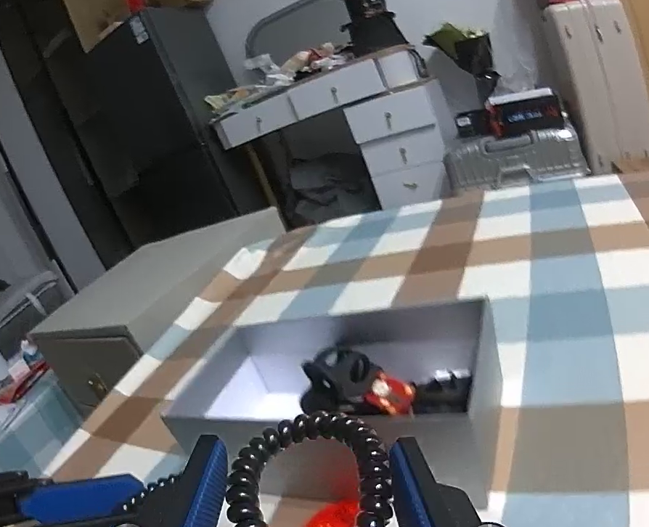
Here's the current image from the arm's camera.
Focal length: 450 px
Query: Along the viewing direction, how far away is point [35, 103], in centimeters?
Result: Looks like 234.3 cm.
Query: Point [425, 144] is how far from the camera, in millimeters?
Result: Roughly 1671 mm from the viewpoint.
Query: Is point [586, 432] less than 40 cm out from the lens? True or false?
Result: true
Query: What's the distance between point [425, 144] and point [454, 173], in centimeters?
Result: Looks like 28.4 cm.
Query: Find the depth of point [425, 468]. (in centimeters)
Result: Estimated at 9.6 cm.
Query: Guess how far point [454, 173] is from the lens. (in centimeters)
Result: Maybe 143.8 cm.
